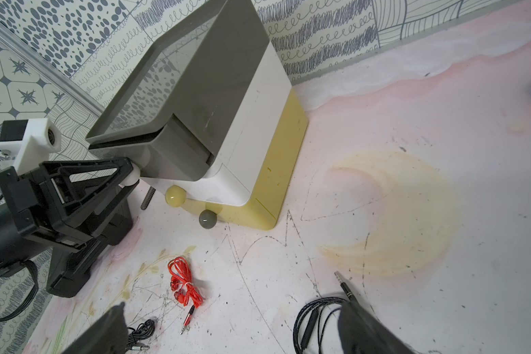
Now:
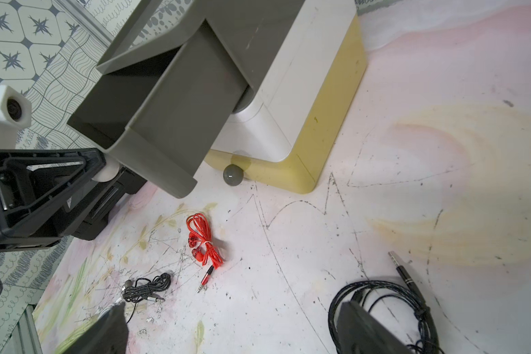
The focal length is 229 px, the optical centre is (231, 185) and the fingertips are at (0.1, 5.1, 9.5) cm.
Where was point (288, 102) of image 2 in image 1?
[244, 159]
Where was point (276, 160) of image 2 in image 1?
[239, 204]
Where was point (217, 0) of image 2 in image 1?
[182, 98]
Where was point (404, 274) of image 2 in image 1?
[346, 289]
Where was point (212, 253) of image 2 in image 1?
[193, 293]
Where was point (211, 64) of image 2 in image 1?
[180, 142]
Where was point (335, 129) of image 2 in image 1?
[288, 174]
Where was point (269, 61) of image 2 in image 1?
[224, 133]
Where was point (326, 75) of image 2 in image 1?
[273, 135]
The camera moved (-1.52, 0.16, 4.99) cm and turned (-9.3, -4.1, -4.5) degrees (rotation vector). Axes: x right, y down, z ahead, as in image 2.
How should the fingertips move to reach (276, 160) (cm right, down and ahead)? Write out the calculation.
Match in image 1: (239, 204)
Lens distortion: small
Corrected for the turn = (239, 204) rotated by (9.3, 4.1, 4.5) degrees = (255, 168)
Disparity in x = 255 − 276 = -21 px
Pixels from centre = 255 − 231 = 24 px
Depth = (focal length × move right − pixels from centre × move ahead) / disparity = (229 × (-1.52) − 24 × 4.99) / (-21) = (-348.08 − 119.76) / (-21) = -467.84 / (-21) = 22.3 cm
Right of the camera = (x − centre x) × depth / focal length = (276 − 231) × 22.3 / 229 = 4.4 cm
Down from the camera = (y − centre y) × depth / focal length = (160 − 185) × 22.3 / 229 = -2.4 cm
Offset = (right, down, depth) − fingertips = (4.4, -2.4, 22.3) − (0.1, 5.1, 9.5) = (4.3, -7.5, 12.8) cm
If I closed now, would that point be between the fingertips? no
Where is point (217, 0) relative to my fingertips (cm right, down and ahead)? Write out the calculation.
Match in image 1: (182, 98)
Lens distortion: small, but non-square pixels can throw off triangulation
Estimated depth ≈ 14.2 cm
Right of the camera ≈ -0.9 cm
Down from the camera ≈ -10.7 cm
Offset = (right, down, depth) − fingertips = (-0.9, -10.7, 14.2) − (0.1, 5.1, 9.5) = (-1.0, -15.8, 4.7) cm
If I closed now, would that point be between the fingertips? no
